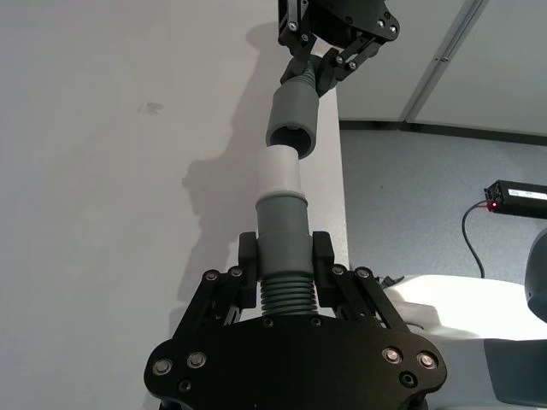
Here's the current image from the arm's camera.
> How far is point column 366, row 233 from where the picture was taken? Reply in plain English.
That's 96.0 centimetres.
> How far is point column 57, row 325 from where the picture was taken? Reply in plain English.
That's 23.3 centimetres.
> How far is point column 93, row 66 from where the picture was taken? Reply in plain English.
That's 39.3 centimetres.
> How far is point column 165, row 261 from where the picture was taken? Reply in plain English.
That's 27.7 centimetres.
